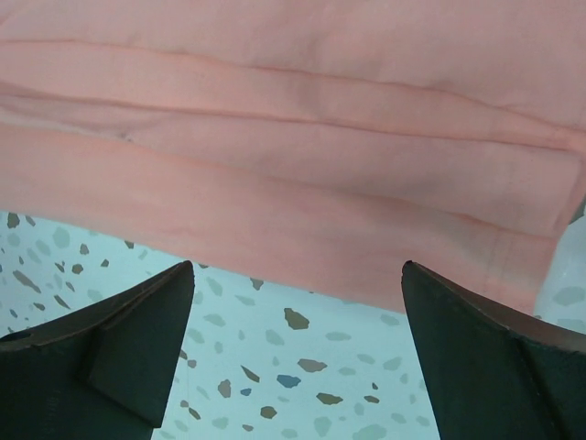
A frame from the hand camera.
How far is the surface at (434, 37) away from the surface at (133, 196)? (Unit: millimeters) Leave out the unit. 205
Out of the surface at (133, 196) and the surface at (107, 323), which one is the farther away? surface at (133, 196)
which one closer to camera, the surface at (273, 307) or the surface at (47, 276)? surface at (273, 307)
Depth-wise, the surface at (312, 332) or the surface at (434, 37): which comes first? surface at (434, 37)
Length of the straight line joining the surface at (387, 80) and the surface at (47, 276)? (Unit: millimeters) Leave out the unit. 312
